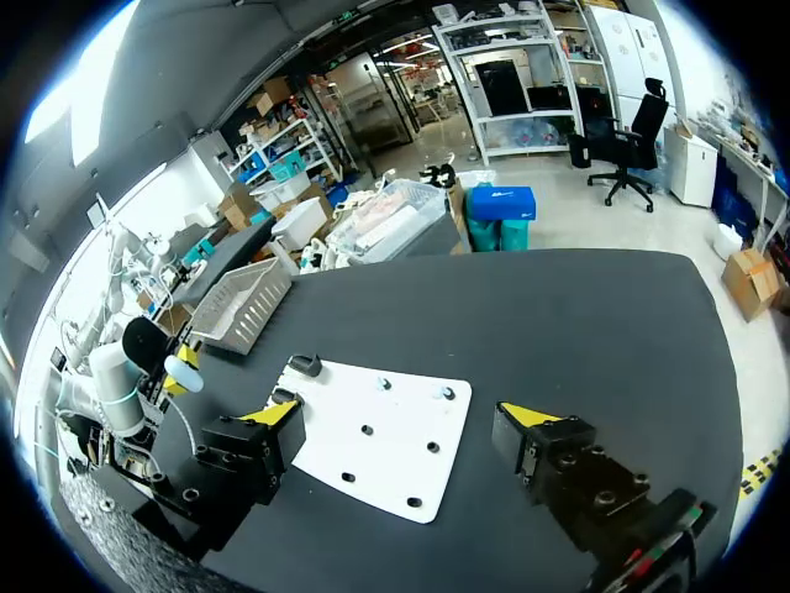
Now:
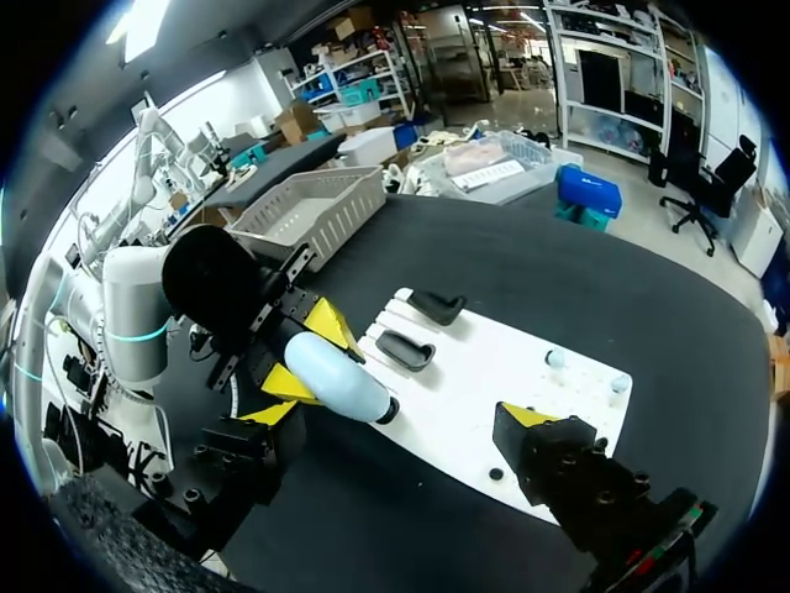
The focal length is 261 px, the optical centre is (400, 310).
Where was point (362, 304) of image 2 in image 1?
[272, 372]
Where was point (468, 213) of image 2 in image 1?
[344, 279]
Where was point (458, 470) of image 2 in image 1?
[327, 476]
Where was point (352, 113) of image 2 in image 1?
[284, 189]
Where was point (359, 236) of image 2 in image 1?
[273, 319]
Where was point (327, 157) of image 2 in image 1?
[263, 242]
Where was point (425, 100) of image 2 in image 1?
[350, 158]
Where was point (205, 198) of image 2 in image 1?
[170, 294]
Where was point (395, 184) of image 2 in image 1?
[318, 257]
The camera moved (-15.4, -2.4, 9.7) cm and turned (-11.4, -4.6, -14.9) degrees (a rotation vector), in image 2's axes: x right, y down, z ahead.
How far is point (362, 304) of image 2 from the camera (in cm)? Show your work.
In image 1: (272, 372)
Lens distortion: too large to triangulate
Depth ≈ 35.0 cm
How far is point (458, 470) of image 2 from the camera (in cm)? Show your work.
In image 1: (327, 476)
Lens distortion: too large to triangulate
Depth ≈ 19.2 cm
